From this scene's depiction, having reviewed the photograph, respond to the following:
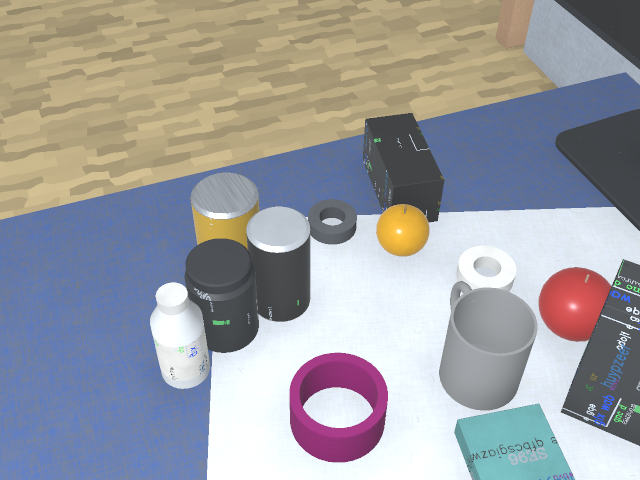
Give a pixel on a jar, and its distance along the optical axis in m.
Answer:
(224, 293), 0.795 m

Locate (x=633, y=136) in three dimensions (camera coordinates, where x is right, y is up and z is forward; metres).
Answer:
(0.433, 0.143, 1.113)

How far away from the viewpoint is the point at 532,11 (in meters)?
2.52

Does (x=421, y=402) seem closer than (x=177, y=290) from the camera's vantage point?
No

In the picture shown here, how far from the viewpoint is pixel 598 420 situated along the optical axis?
79.9cm

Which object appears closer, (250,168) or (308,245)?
(308,245)

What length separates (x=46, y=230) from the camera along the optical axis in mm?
992

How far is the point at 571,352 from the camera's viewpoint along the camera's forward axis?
34.35 inches

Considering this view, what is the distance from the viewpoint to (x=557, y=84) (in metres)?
2.50

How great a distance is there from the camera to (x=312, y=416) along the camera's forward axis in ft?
2.67

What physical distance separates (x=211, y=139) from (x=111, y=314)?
1461mm

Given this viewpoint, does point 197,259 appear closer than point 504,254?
Yes

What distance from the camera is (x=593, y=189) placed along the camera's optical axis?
41.45 inches

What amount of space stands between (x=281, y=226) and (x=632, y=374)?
36.5 centimetres

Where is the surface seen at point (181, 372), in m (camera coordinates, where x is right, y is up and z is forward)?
(-0.140, -0.134, 0.815)

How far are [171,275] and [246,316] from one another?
15.2cm

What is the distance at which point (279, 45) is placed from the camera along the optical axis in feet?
8.69

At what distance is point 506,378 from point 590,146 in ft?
1.48
